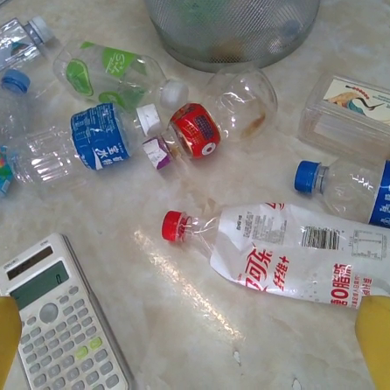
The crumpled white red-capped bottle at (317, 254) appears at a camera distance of two hundred eighty-four millimetres.
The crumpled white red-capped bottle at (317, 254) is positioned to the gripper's right.
